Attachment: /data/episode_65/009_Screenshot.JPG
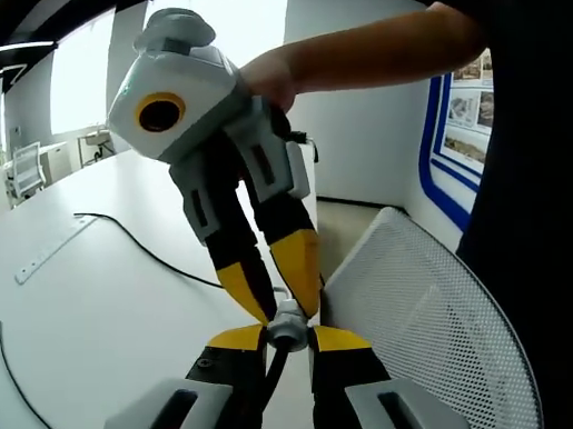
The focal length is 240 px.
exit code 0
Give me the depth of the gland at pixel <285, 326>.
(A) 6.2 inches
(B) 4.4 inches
B
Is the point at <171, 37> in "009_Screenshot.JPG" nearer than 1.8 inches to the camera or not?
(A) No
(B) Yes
A
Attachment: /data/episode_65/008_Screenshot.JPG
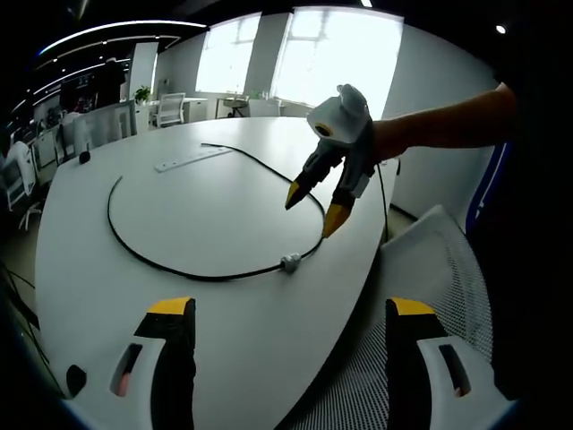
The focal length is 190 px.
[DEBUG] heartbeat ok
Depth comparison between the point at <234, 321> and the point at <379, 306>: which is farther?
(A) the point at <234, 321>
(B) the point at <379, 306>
B
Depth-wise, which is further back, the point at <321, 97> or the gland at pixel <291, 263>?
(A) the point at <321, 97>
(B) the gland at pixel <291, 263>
A
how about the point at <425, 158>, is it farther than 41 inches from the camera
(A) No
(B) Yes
B
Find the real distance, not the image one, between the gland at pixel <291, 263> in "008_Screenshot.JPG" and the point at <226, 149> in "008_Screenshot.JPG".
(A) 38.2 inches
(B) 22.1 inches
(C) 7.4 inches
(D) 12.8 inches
B
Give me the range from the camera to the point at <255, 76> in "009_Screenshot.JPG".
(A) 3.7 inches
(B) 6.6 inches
B
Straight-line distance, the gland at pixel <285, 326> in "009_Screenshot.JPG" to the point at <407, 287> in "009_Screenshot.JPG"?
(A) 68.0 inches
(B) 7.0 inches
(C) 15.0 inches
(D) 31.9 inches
B
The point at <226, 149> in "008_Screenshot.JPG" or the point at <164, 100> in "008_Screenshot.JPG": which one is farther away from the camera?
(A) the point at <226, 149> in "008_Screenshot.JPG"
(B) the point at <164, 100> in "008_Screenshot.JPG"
B
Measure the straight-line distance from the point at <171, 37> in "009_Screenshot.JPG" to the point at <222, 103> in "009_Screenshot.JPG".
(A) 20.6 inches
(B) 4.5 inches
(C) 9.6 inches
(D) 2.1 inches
D
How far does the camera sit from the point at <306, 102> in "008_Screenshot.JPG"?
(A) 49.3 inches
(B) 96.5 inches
B
